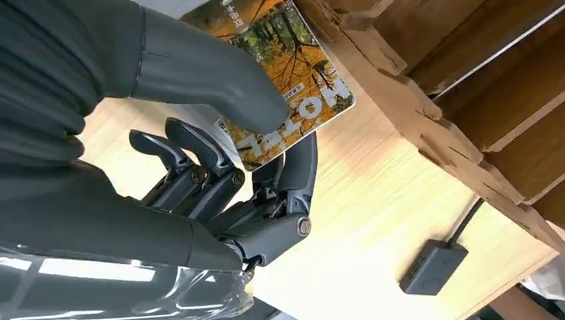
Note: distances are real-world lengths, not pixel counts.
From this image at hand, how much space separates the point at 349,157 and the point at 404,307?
0.264 metres

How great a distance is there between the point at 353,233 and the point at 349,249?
22 millimetres

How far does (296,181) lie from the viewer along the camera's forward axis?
0.132 metres

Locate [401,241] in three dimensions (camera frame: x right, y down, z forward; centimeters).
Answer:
(12.7, 8.5, 30.7)

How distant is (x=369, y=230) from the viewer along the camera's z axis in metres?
0.287

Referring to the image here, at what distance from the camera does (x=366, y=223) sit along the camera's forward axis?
28.0 centimetres

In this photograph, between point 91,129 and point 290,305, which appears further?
point 290,305

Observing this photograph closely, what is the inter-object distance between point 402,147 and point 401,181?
35 millimetres

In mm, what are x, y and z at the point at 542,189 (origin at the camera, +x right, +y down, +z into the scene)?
(111, 12, 122)

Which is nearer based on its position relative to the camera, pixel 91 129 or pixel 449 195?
pixel 91 129

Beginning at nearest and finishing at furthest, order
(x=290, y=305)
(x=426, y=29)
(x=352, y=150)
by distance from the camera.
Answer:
(x=426, y=29), (x=352, y=150), (x=290, y=305)

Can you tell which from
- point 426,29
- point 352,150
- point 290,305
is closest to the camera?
point 426,29

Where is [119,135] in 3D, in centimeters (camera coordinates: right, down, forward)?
(-10.6, -1.7, 18.6)

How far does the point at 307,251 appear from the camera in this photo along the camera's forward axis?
0.914ft

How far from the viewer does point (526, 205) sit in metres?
0.127

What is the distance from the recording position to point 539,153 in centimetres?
13.3

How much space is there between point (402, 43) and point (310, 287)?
0.827 feet

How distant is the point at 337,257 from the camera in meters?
0.294

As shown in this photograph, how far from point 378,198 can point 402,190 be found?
24 mm

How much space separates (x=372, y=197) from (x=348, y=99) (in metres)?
0.168

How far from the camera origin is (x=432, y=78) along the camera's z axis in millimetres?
136

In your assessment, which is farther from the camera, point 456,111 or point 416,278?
point 416,278

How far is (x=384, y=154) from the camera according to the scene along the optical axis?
0.806 ft
